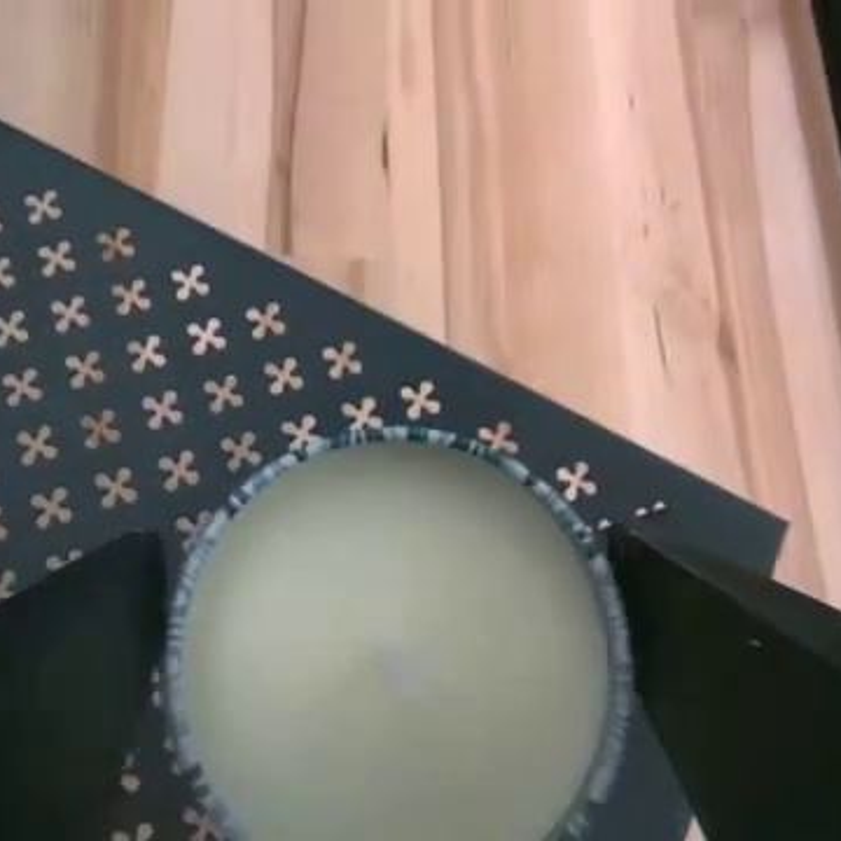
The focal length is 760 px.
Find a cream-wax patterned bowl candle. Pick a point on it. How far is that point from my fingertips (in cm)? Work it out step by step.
Where the fingertips would meet: pixel (393, 556), depth ≈ 10.9 cm
Cream-wax patterned bowl candle: pixel (393, 636), depth ≈ 9.5 cm
Forward = object depth - fingertip depth = 9.5 - 10.9 = -1.4 cm
Right of the fingertips ≈ -0.1 cm
Down from the fingertips ≈ 0.8 cm
Distance = √(forward² + right² + down²) = √((-1.4)² + (-0.1)² + 0.8²) = 1.6 cm
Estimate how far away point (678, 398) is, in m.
0.29
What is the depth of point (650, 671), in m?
0.10
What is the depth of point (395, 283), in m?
0.30
